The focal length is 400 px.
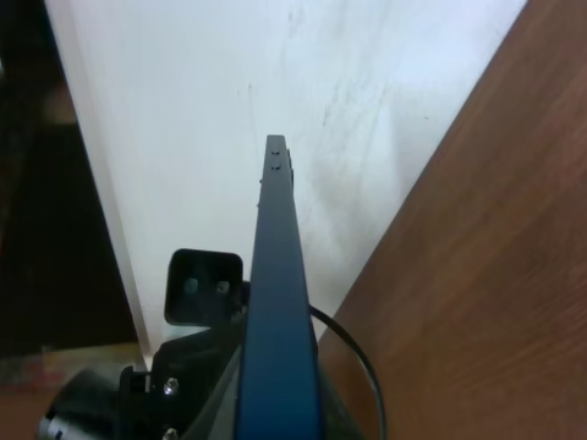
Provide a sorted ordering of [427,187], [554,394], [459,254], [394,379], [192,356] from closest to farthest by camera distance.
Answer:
[192,356], [554,394], [459,254], [427,187], [394,379]

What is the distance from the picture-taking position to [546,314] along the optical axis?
0.330 metres

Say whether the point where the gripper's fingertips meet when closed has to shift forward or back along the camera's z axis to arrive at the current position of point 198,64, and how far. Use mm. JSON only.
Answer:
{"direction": "forward", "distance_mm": 235}

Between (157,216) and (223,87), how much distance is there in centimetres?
19.6

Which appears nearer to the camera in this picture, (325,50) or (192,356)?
(192,356)

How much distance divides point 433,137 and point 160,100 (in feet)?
0.973

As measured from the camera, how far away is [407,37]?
1.140ft

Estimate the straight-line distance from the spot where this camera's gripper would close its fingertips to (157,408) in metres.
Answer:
0.111

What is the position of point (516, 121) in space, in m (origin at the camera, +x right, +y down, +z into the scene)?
(0.199, -0.088, 0.356)

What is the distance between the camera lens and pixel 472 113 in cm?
41.0

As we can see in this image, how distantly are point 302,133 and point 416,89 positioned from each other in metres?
0.121

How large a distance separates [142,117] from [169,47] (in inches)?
2.99

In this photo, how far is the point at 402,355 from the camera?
1.799 feet

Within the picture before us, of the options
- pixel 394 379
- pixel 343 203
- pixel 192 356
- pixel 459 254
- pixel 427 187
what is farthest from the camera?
pixel 394 379

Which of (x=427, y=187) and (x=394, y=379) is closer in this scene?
(x=427, y=187)

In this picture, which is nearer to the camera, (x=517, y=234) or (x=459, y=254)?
(x=517, y=234)

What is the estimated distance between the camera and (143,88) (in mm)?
338

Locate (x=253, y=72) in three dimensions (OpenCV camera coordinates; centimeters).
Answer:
(-3.5, -12.9, 34.7)

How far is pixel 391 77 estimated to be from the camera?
37.8 cm

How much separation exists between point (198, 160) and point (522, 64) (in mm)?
316

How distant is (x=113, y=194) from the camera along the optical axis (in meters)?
0.433

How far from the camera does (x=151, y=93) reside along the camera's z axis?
0.343 m

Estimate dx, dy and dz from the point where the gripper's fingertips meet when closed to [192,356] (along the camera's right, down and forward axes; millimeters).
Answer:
(-42, 25, 78)

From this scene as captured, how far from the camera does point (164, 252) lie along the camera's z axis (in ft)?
1.755

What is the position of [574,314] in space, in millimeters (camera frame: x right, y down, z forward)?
(215, 73, 306)

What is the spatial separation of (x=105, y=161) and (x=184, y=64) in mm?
138

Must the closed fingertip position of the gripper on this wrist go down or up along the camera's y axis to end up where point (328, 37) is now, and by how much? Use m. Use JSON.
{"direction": "up", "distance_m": 0.188}
